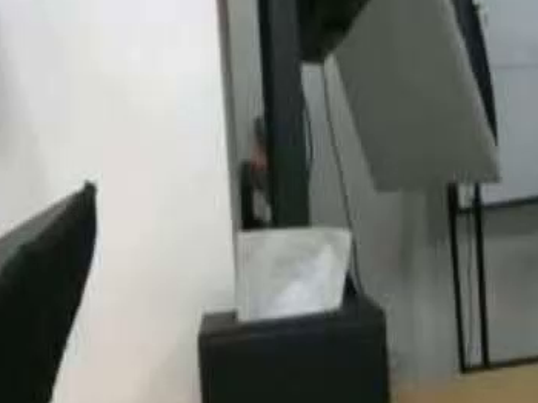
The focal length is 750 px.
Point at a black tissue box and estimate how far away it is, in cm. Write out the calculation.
Position in the image: (302, 376)
Endpoints: (201, 383), (387, 358)
Size in pixels = √((387 - 201)² + (383 - 358)²) = 188 px
True size ≈ 19.5 cm
Depth = focal length × true size / size in pixels = 750 × 19.5 / 188 = 77.8 cm
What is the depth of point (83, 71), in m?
0.92
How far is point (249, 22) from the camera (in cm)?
304.6
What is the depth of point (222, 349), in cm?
77.5
